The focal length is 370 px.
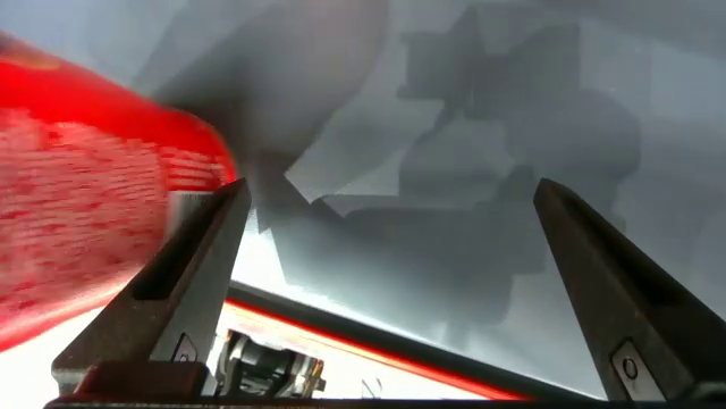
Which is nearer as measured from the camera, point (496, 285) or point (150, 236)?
point (150, 236)

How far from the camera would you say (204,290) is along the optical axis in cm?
9.1

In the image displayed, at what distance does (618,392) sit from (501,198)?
0.075 m

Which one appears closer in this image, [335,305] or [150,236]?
[150,236]

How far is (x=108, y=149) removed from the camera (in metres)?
0.091

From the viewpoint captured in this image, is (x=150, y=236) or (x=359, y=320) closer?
(x=150, y=236)

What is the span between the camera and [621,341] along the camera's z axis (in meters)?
0.082

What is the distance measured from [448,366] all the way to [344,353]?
4.1 centimetres

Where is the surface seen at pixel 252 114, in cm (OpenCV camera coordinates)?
(-4.2, -3.5, 14.4)

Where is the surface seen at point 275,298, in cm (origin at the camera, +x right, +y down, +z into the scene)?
(-3.4, 3.6, 14.6)

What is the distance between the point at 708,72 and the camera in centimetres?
14.3

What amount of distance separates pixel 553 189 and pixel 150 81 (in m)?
0.157

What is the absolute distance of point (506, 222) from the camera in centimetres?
14.3

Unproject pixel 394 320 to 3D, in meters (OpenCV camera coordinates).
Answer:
(0.013, 0.045, 0.144)

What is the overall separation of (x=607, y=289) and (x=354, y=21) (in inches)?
4.86

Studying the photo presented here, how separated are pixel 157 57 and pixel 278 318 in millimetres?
116

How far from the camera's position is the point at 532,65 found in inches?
5.65

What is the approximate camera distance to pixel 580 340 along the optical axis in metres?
0.143

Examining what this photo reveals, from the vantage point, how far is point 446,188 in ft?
0.471

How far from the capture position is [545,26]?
14.3cm

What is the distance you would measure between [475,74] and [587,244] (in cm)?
7.9
